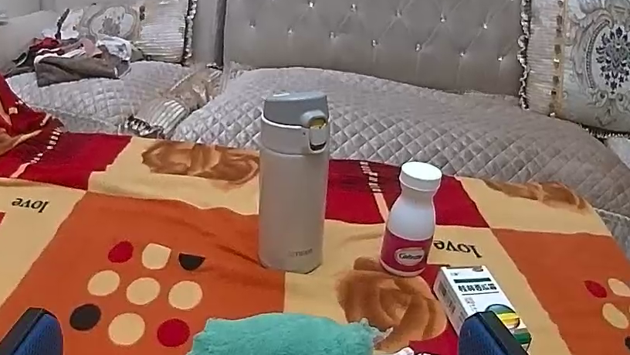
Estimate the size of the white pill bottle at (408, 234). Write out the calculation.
Actual size ≈ 11.3 cm
Opposite edges: (400, 275), (424, 162)
Size in pixels = √((424 - 400)² + (275 - 162)²) = 116 px
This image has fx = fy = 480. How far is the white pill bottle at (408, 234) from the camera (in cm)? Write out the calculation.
Depth = focal length × actual size / size in pixels = 480 × 11.3 / 116 = 46.8 cm
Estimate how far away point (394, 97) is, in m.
1.39
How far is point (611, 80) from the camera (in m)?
1.28
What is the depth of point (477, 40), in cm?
149.8
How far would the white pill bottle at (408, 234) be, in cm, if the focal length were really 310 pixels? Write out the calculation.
Depth = focal length × actual size / size in pixels = 310 × 11.3 / 116 = 30.2 cm
